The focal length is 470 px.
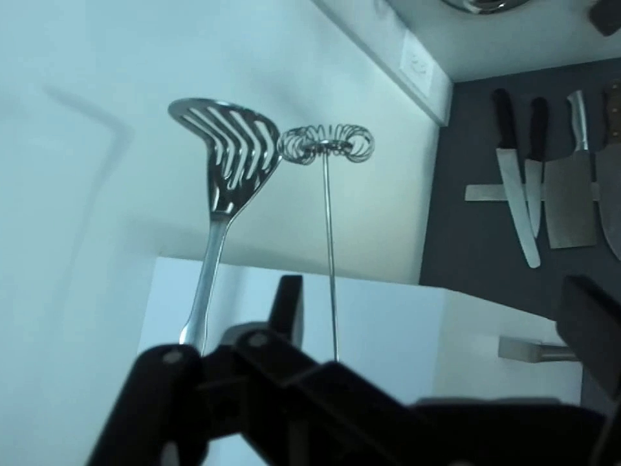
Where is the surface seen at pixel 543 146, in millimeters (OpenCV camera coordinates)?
(433, -160, 858)

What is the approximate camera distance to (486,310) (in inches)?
14.57

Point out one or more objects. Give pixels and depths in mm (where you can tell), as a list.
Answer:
- silver slotted turner (222,211): 375 mm
- silver coil whisk (325,146)

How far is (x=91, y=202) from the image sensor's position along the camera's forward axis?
0.45m

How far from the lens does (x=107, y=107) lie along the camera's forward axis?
17.99 inches

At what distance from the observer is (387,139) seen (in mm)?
847

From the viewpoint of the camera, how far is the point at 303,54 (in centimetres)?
66.6

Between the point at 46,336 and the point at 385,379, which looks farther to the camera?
the point at 46,336

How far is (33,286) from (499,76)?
2.926 ft

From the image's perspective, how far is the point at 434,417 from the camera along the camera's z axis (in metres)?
0.09

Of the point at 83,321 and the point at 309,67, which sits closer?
the point at 83,321

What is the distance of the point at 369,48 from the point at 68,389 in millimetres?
634

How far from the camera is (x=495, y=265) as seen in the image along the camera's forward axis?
33.84 inches

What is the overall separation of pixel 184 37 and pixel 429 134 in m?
0.59

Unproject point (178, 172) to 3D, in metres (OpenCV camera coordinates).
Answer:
(-0.140, -0.065, 0.518)

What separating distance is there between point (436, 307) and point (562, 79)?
0.76 metres

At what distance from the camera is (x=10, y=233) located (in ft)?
1.31
